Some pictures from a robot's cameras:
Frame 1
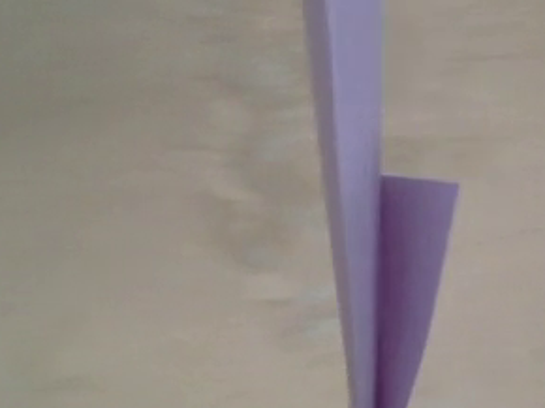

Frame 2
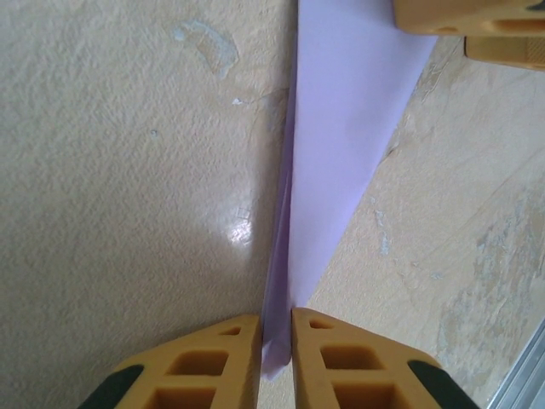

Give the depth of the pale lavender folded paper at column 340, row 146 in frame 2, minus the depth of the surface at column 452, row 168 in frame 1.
-18.7 centimetres
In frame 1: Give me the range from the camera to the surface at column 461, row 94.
28.7 centimetres
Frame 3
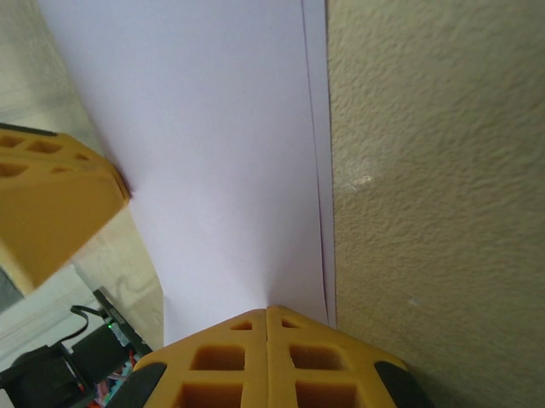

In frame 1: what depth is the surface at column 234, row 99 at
27.9 centimetres
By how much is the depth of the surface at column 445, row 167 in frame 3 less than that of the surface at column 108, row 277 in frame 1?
22.7 centimetres
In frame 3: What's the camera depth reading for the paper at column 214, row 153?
7.4 centimetres
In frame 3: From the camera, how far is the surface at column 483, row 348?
4.7 centimetres
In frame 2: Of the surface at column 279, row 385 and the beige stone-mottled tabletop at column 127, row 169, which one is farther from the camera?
The surface at column 279, row 385
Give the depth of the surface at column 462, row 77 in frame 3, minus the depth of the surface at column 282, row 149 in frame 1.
-24.5 centimetres
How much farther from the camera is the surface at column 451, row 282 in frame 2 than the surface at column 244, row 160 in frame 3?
8.9 centimetres
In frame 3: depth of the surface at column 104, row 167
11.4 centimetres
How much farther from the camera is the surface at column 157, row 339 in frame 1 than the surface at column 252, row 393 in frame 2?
18.8 centimetres
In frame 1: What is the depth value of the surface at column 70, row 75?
27.5 centimetres
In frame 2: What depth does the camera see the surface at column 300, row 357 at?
6.7 centimetres
